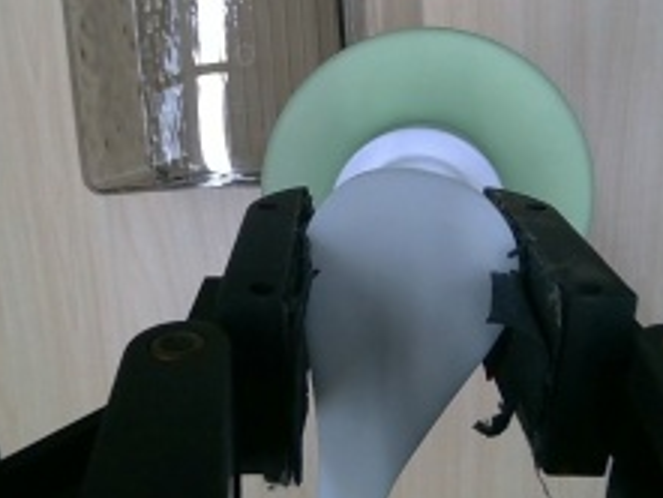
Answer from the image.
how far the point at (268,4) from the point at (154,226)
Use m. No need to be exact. 0.17 m
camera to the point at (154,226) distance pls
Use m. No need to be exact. 0.45 m
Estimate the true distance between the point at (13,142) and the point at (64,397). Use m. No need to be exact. 0.19 m
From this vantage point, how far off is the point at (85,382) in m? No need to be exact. 0.49 m
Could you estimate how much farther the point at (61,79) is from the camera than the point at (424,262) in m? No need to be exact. 0.34 m
